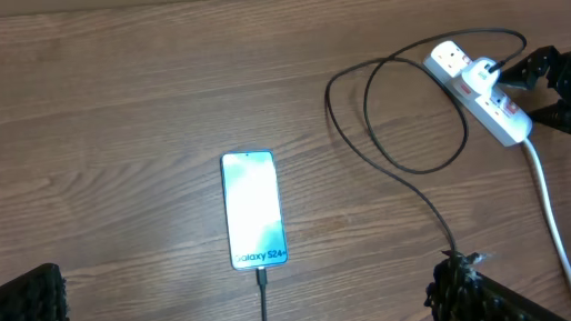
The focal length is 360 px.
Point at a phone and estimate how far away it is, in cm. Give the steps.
Pixel: (251, 192)
Opposite edges: (248, 153), (260, 265)
Size in the image = sqrt((260 - 248)^2 + (265 - 153)^2) = 113 px
Physical size ≈ 15.4 cm
Distance = focal length * physical size / size in the image = 360 * 15.4 / 113 = 49.1 cm
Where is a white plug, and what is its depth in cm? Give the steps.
Pixel: (466, 77)
Opposite edges: (441, 45), (529, 133)
Size in the image = sqrt((529 - 441)^2 + (133 - 45)^2) = 124 px
Physical size ≈ 20.3 cm
Distance = focal length * physical size / size in the image = 360 * 20.3 / 124 = 58.9 cm
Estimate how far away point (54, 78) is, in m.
0.509
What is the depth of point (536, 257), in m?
0.554
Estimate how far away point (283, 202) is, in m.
0.512
